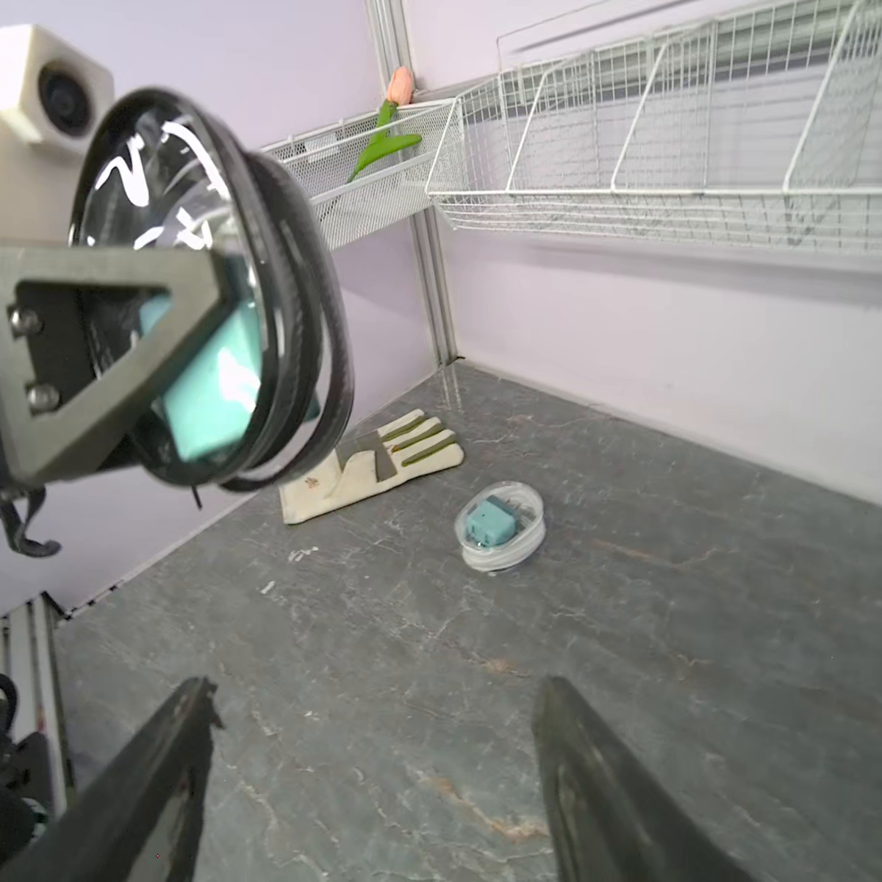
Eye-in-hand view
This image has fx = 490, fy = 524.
Relative to the teal charger block at column 213, row 389, the gripper is on the right.
Decreasing the gripper's distance from the black-rimmed case at column 317, row 320 requires a lateral move to the left.
